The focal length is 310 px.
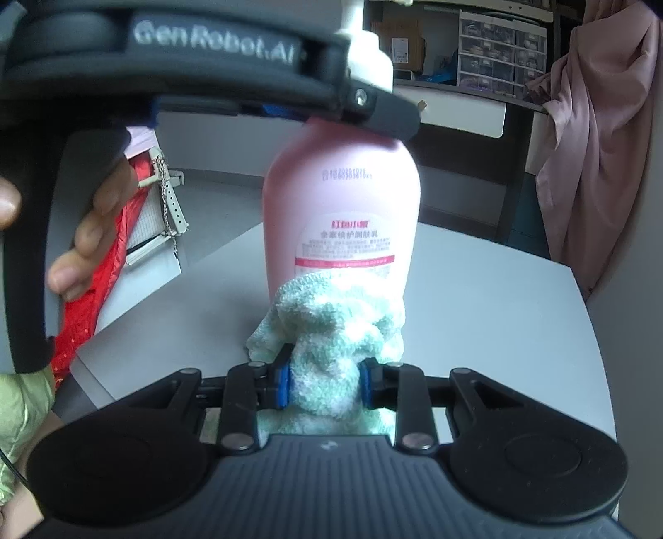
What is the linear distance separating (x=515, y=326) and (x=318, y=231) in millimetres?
206

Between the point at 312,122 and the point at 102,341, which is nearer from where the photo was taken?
the point at 312,122

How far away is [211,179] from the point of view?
7.264 feet

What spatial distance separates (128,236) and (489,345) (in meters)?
0.716

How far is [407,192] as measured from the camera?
132 mm

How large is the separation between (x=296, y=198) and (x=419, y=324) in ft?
0.523

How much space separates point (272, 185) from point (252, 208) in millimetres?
1699

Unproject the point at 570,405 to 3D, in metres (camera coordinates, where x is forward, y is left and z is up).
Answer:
(0.158, -0.173, -0.093)

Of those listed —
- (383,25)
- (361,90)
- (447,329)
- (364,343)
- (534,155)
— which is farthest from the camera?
(383,25)

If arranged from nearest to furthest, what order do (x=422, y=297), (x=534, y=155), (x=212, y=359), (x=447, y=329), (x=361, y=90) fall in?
(x=361, y=90) → (x=212, y=359) → (x=447, y=329) → (x=422, y=297) → (x=534, y=155)

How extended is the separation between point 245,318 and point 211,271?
0.087m

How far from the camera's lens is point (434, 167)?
144.9 cm

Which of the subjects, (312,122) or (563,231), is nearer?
(312,122)

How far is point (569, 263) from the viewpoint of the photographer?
82.3 centimetres

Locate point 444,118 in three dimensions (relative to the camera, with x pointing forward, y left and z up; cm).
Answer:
(86.4, -37.0, 51.9)

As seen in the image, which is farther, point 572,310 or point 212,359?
point 572,310

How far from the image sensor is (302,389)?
0.340 feet

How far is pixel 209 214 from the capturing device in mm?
1697

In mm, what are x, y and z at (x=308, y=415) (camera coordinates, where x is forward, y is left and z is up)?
(103, 8, -50)

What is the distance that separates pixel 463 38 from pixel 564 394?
1.312 meters

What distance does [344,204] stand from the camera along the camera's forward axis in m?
0.125

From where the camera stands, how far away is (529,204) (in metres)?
0.846

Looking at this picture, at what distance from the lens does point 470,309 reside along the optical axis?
25.5cm
